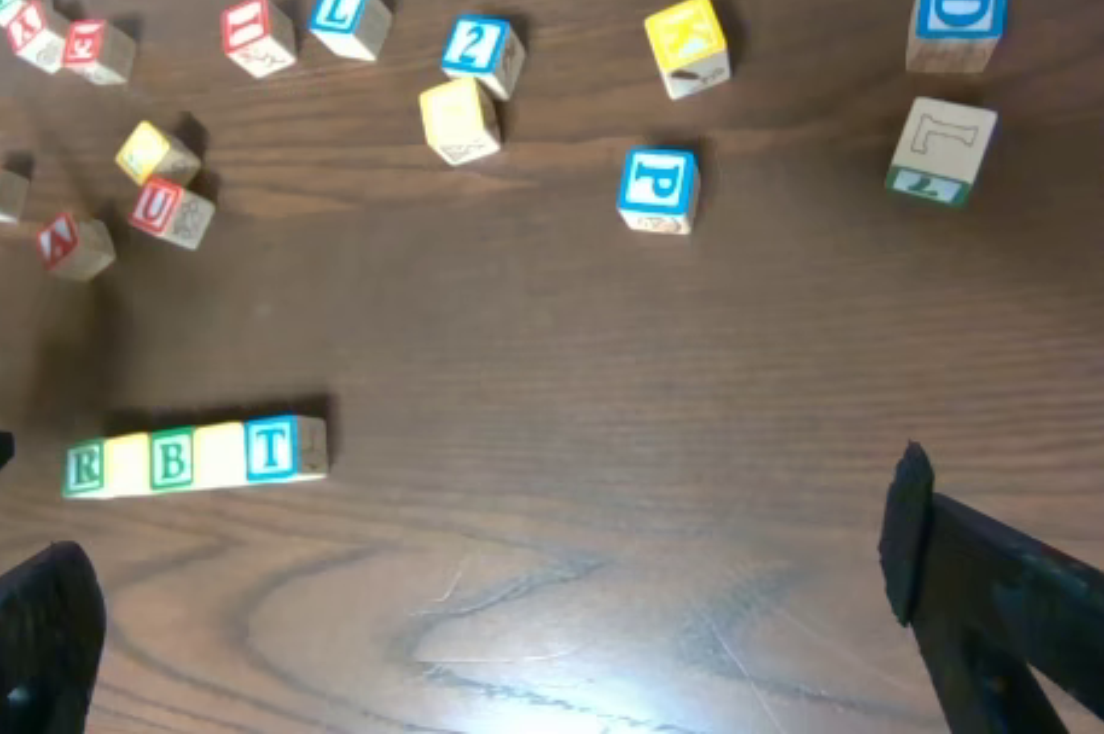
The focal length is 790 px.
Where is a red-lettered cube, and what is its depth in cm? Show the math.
Pixel: (172, 216)
Edges: (138, 198), (206, 228)
Span in pixels = √((206 − 138)² + (228 − 198)²) = 74 px
Actual span ≈ 4.1 cm
Distance = focal length × actual span ÷ span in pixels = 790 × 4.1 ÷ 74 = 43.8 cm
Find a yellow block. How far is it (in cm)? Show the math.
Pixel: (682, 30)
Edges: (653, 45), (717, 21)
Span in pixels = √((717 − 653)² + (45 − 21)²) = 68 px
Actual span ≈ 2.9 cm
Distance = focal length × actual span ÷ span in pixels = 790 × 2.9 ÷ 68 = 33.7 cm
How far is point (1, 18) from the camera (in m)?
0.53
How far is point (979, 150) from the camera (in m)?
0.30
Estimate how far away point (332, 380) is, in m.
0.41
